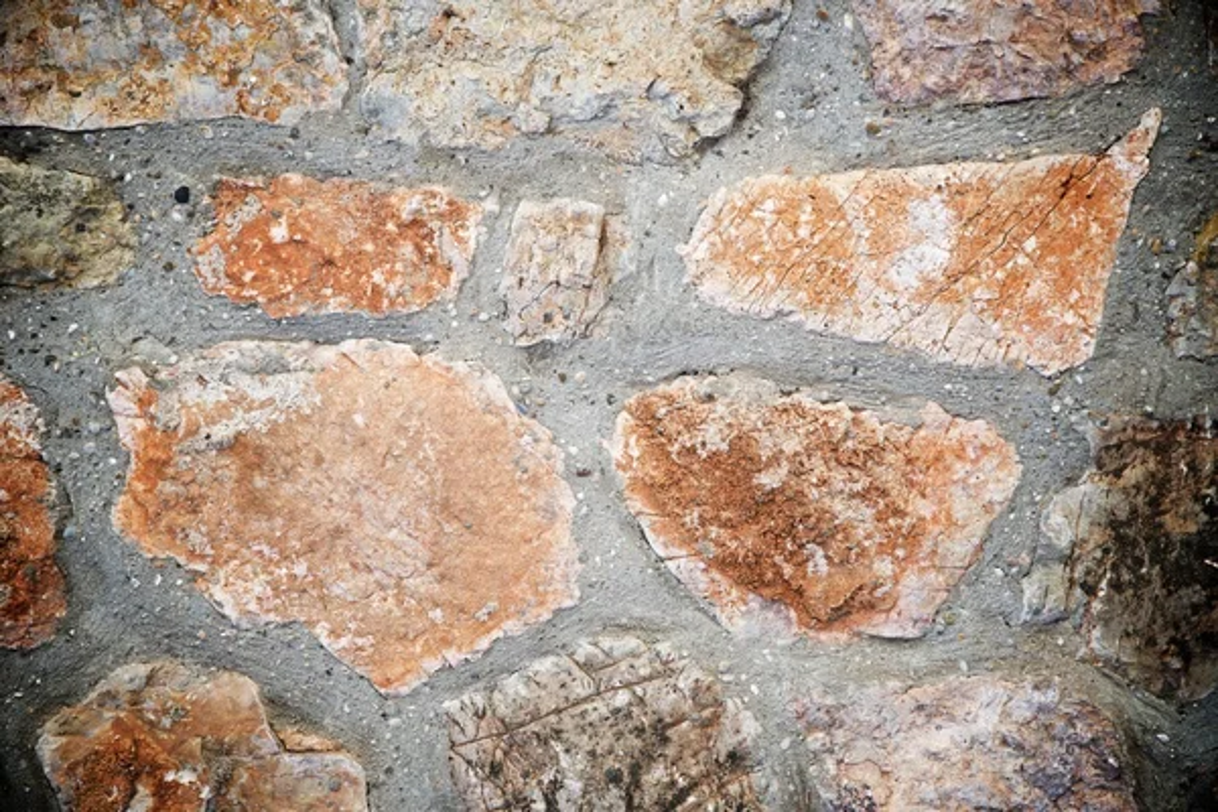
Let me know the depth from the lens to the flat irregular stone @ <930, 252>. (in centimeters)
Somewhere near 99.3 centimeters.
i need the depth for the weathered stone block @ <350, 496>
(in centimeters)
I'd say 104.0 centimeters.
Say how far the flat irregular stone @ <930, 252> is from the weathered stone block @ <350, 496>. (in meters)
I get 0.408 meters.
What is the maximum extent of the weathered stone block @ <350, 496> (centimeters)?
I'd guess 31.9 centimeters.
